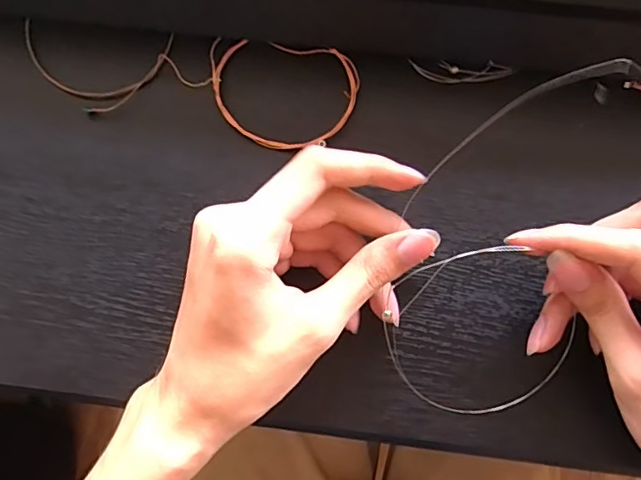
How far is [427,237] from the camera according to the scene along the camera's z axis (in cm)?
20.8

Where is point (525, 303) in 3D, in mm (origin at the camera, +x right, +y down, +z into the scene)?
(103, 32, 251)

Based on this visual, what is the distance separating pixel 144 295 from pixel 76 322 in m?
0.037

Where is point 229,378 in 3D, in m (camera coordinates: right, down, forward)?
(-0.035, 0.054, 0.207)

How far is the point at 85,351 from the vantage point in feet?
0.902

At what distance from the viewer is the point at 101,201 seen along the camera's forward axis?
0.283m

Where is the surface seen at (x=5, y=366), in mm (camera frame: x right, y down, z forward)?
(-160, 65, 281)

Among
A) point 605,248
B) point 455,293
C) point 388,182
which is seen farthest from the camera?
point 455,293

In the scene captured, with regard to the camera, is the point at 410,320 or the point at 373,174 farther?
the point at 410,320

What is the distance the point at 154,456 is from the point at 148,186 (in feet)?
0.435

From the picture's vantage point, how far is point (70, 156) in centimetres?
29.0

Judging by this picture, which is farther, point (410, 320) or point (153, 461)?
point (410, 320)

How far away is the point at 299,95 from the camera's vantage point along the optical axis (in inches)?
10.78

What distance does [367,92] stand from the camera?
0.891 feet

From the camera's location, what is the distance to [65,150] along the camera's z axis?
0.290 meters

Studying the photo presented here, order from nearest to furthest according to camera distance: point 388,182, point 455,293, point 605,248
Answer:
point 605,248 < point 388,182 < point 455,293

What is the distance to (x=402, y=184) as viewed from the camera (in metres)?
0.222

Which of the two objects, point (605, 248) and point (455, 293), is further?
point (455, 293)

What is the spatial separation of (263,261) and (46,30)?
207mm

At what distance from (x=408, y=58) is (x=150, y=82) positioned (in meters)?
0.140

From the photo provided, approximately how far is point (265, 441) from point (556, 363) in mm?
238

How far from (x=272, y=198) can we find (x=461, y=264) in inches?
4.29

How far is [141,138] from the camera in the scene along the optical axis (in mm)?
285
